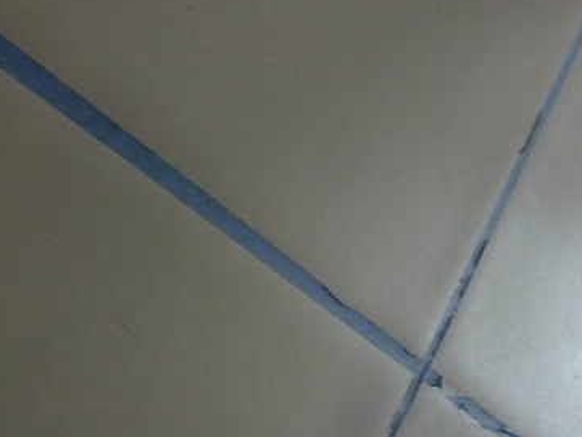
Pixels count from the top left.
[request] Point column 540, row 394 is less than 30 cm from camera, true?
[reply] Nope
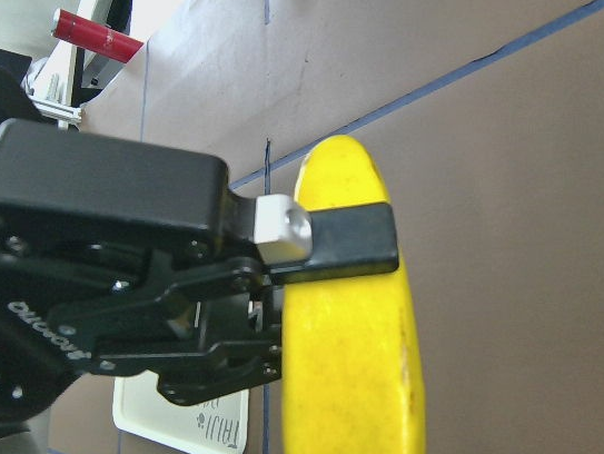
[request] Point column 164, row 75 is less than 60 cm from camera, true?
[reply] Nope
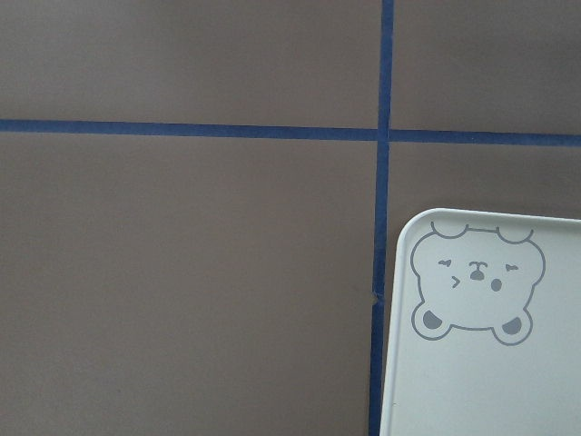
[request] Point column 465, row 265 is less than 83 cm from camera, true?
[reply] Yep
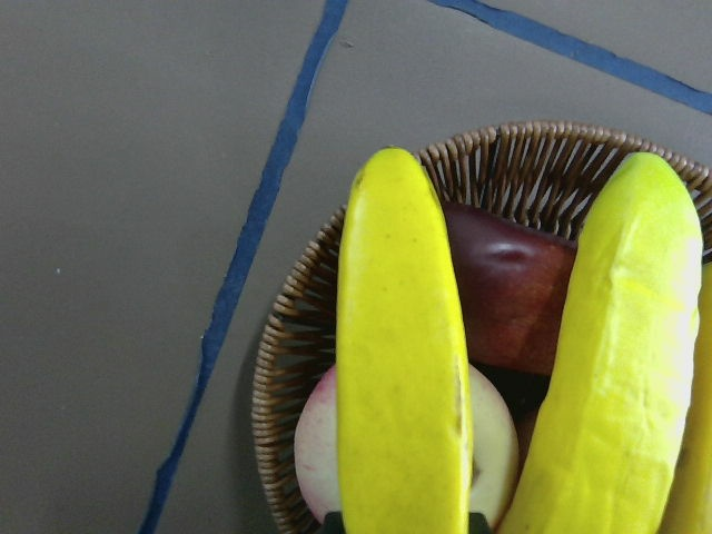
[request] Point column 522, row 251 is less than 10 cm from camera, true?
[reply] Nope
